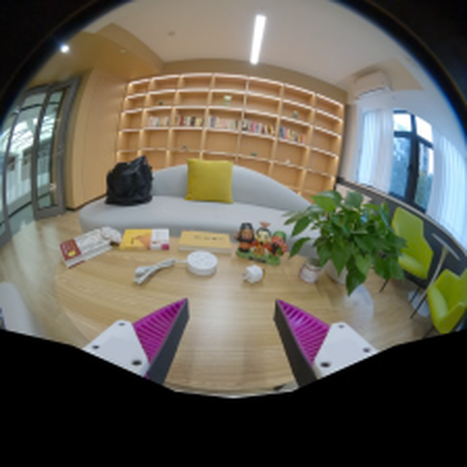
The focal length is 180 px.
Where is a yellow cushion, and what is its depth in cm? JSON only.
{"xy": [207, 180], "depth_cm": 145.0}
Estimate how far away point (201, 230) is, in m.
1.094
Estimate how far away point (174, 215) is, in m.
1.102
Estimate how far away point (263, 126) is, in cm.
257.2
